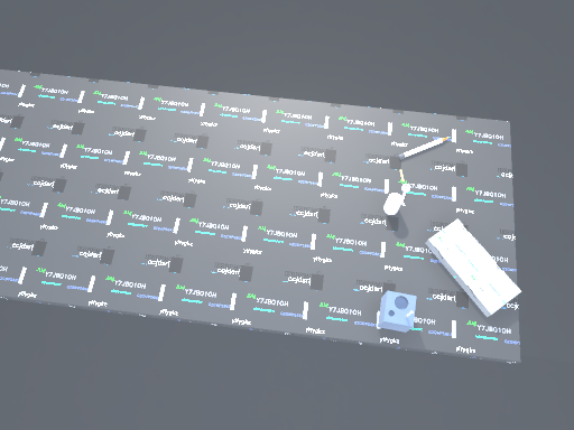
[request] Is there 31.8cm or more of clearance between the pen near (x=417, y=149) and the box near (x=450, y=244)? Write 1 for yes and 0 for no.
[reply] 0
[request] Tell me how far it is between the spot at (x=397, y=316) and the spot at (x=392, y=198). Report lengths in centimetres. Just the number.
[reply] 25.7
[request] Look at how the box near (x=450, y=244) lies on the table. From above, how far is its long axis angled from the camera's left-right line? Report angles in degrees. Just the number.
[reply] 55
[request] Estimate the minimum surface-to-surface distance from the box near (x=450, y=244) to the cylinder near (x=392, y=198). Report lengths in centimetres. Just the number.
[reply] 9.2
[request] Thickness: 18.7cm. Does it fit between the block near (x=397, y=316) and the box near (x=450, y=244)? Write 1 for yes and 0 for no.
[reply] 0
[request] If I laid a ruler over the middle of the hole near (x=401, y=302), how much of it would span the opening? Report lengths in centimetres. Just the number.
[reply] 2.7
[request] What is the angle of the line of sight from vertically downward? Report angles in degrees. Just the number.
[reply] 22
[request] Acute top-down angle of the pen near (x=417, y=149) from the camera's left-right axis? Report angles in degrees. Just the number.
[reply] 23
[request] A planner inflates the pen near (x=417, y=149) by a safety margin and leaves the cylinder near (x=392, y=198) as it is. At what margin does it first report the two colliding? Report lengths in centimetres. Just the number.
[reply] 11.0
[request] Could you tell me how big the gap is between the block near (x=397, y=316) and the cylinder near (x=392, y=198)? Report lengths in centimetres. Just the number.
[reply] 19.0
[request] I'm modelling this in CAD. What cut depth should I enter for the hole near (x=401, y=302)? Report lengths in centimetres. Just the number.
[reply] 1.5
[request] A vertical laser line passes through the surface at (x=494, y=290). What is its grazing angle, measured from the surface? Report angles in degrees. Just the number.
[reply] 90
